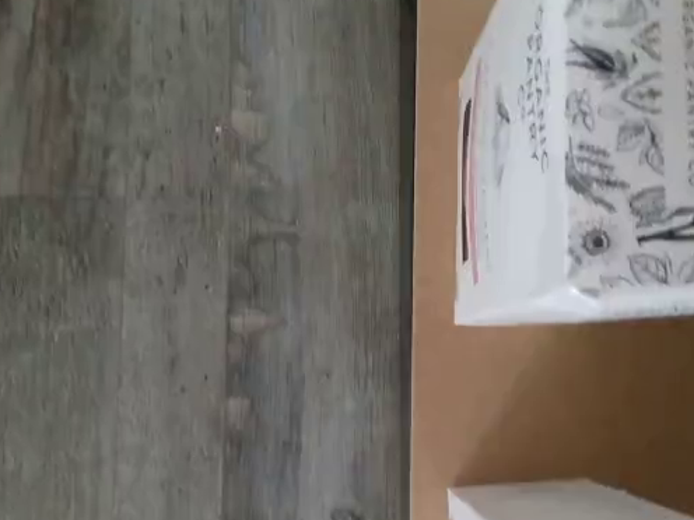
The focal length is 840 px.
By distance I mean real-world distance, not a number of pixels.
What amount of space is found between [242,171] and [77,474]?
180 millimetres

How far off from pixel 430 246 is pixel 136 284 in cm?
16.3

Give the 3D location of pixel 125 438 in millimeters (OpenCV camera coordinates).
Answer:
(-115, 93, 444)

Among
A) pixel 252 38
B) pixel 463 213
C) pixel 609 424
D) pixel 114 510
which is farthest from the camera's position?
pixel 252 38

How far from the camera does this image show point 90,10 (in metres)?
0.474

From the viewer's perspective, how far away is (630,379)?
0.389m

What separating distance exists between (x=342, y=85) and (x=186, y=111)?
0.284ft

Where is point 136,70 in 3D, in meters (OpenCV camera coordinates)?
(-0.115, -0.103, 0.471)

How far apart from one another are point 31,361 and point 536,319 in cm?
27.2

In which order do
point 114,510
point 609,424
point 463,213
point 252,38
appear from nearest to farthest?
point 463,213 < point 609,424 < point 114,510 < point 252,38

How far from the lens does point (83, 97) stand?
467 mm

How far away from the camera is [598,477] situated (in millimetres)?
383

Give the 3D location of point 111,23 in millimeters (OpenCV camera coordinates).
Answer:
(-129, -129, 474)

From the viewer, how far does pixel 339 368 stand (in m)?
0.456

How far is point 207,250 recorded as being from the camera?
46.0 cm

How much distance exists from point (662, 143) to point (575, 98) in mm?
25

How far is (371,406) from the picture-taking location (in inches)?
17.87

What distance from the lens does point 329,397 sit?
0.453m

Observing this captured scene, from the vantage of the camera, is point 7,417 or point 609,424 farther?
point 7,417

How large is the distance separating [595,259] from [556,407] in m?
0.193

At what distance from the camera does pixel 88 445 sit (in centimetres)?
44.3

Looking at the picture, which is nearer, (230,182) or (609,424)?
(609,424)

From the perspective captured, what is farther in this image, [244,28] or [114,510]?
[244,28]
